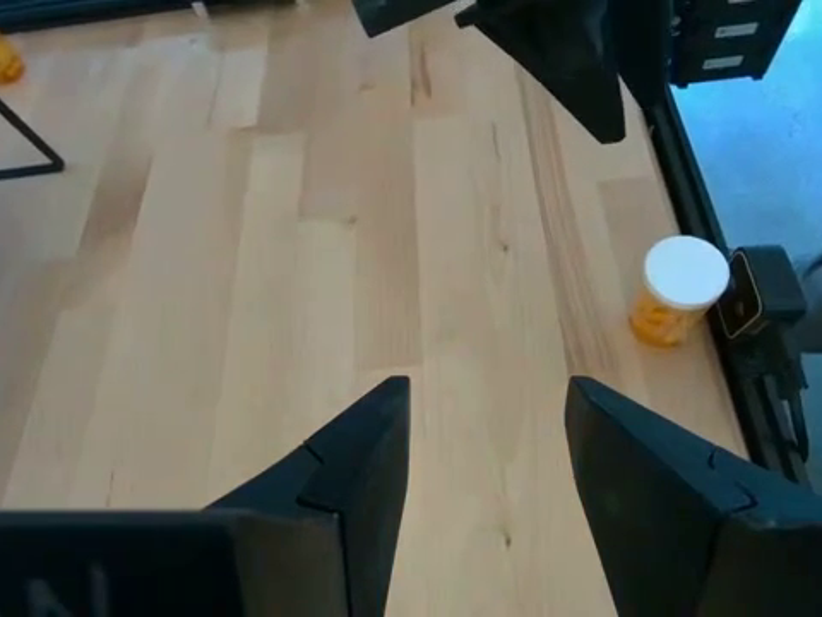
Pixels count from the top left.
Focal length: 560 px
1. narrower than 0.068 m, the white cap @ <684, 259>?
1. No 2. Yes
2
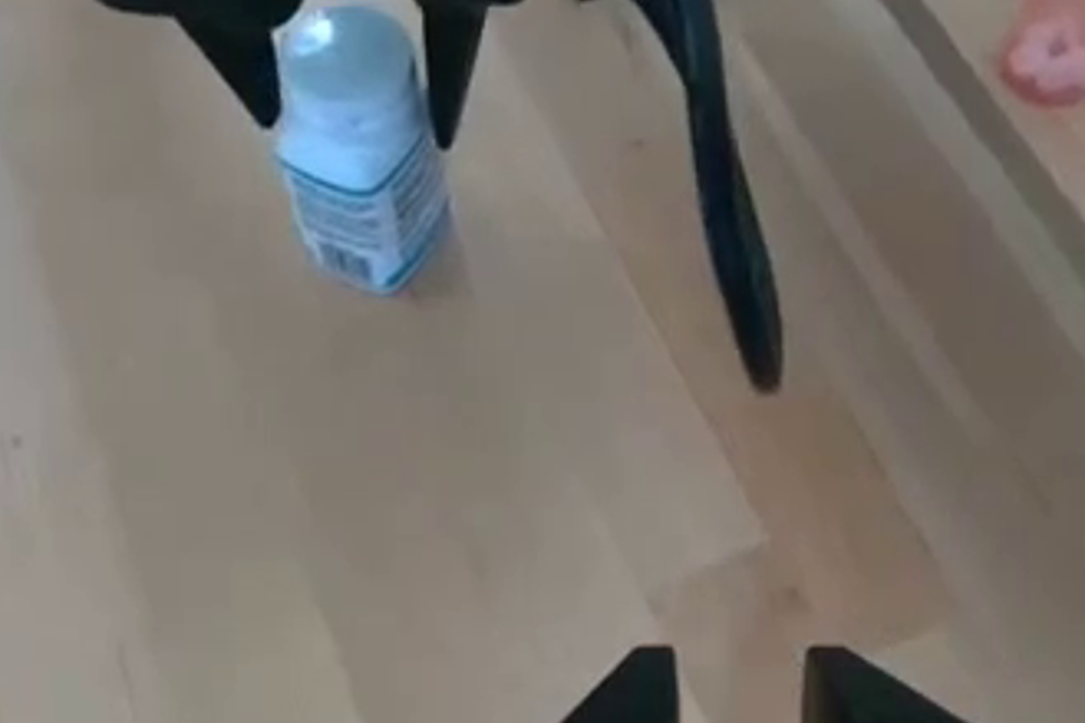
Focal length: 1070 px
2. narrower than 0.1 m, the bottle @ <357, 156>?
1. Yes 2. No
1
